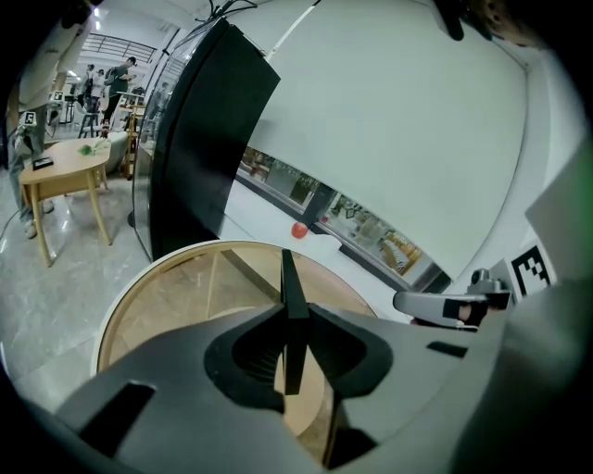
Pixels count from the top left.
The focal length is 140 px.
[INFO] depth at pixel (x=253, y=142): 78.1 cm
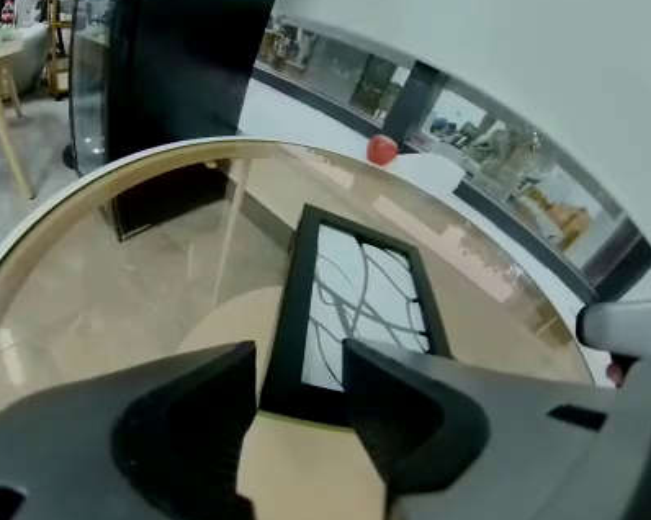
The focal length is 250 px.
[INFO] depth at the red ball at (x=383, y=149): 58.0 cm
